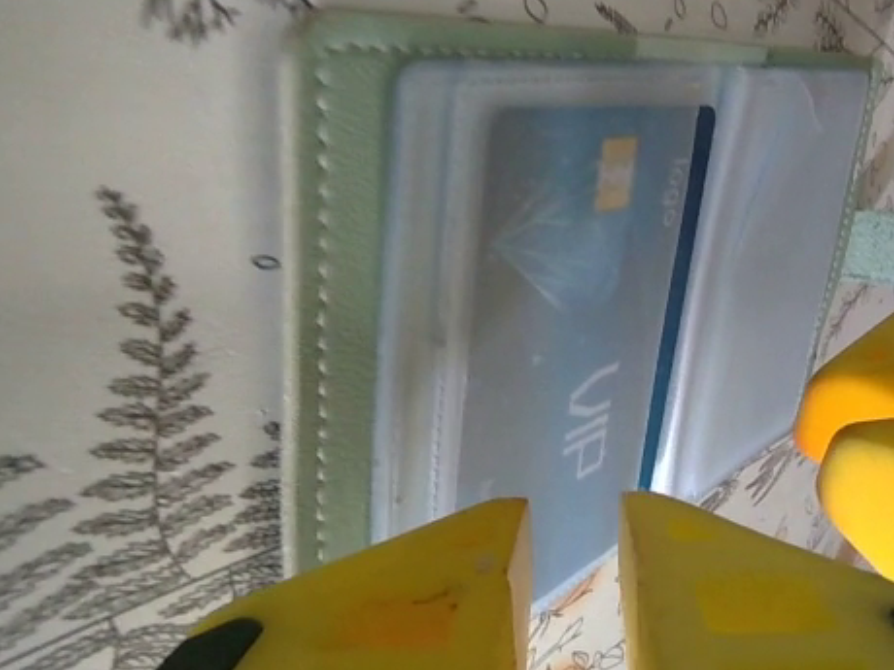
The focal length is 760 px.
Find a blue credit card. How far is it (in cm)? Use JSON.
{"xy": [591, 191], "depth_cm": 11.0}
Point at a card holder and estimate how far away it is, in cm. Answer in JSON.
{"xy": [566, 239], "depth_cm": 10.9}
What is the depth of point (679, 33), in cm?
13.0
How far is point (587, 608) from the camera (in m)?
0.168
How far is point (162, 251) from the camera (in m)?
0.076
